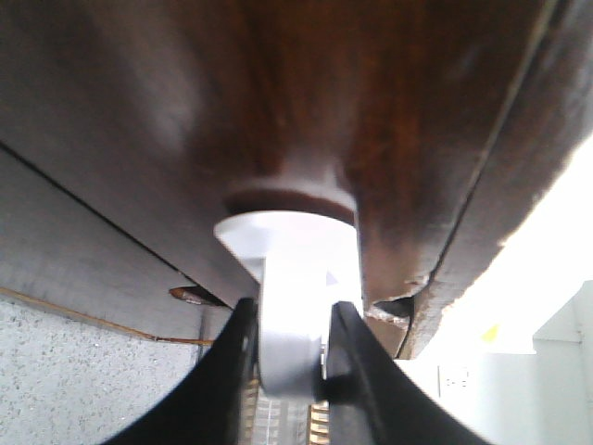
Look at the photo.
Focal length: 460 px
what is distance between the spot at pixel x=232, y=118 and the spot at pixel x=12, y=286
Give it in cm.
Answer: 18 cm.
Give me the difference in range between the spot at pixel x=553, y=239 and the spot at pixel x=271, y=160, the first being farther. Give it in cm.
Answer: 5 cm.
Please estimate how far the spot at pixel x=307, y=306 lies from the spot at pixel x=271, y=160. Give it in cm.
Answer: 4 cm.
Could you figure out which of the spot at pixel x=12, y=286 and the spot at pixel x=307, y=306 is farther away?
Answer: The spot at pixel x=12, y=286.
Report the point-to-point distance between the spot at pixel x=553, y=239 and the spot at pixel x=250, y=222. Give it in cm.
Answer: 8 cm.
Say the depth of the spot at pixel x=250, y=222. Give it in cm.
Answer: 9 cm.
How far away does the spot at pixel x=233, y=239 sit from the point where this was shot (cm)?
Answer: 10 cm.
